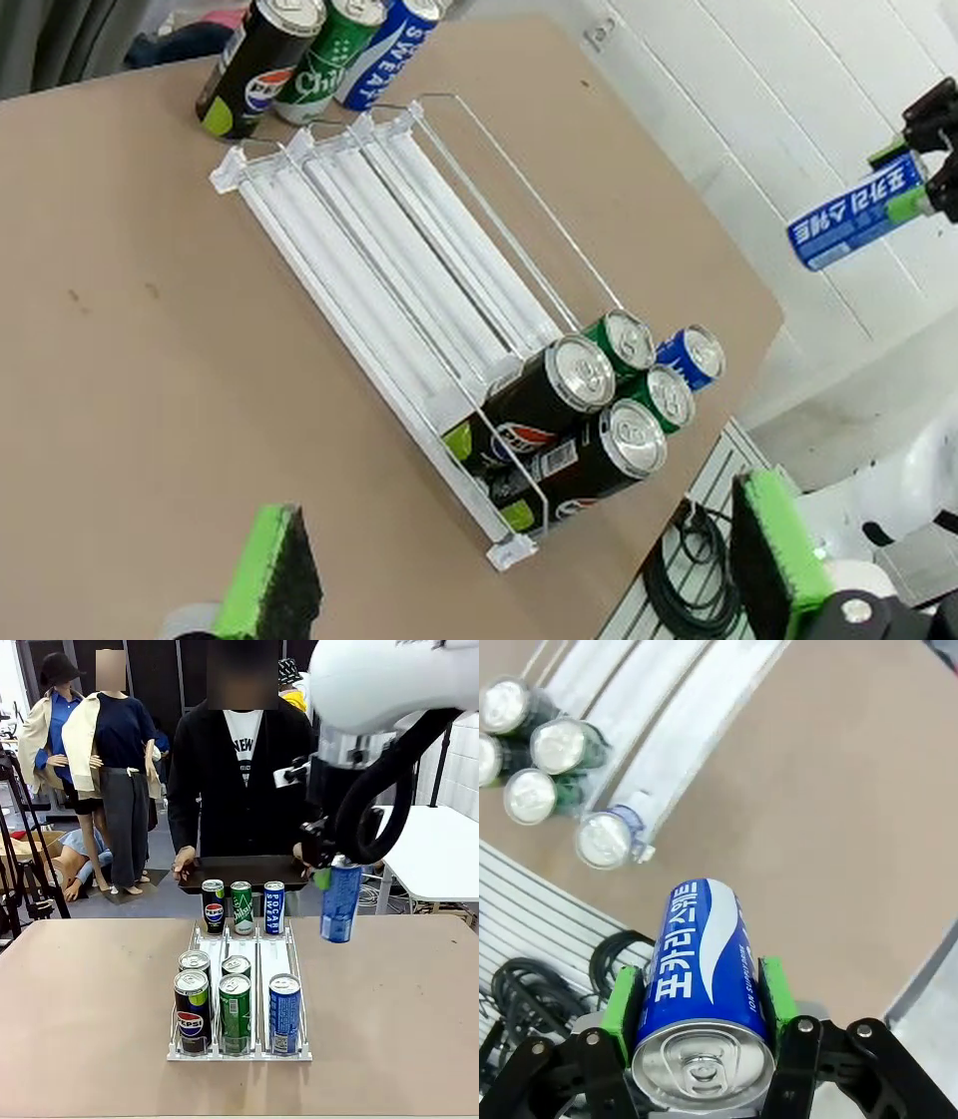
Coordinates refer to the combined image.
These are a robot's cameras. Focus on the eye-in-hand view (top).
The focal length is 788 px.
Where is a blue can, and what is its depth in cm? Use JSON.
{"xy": [854, 209], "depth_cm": 61.6}
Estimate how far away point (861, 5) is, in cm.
177.5
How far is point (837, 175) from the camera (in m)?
1.96
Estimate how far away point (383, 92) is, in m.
0.79
